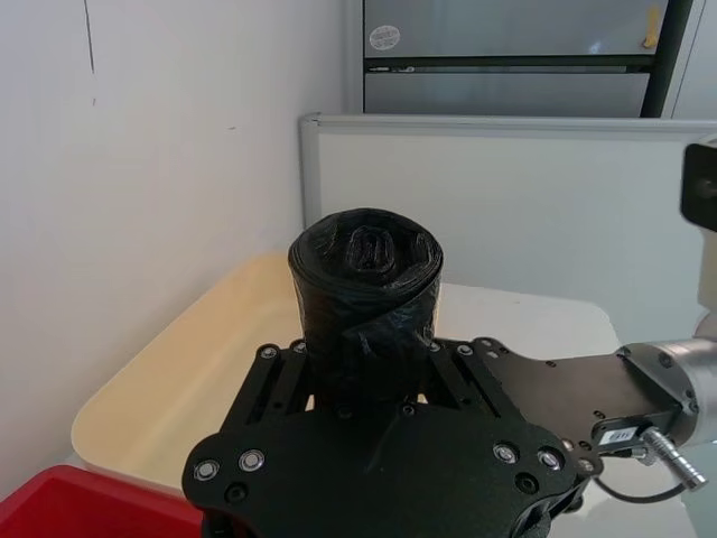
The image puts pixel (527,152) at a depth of 0.666 m.
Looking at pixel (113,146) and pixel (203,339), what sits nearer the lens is pixel (113,146).
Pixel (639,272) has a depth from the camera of 0.692 m.
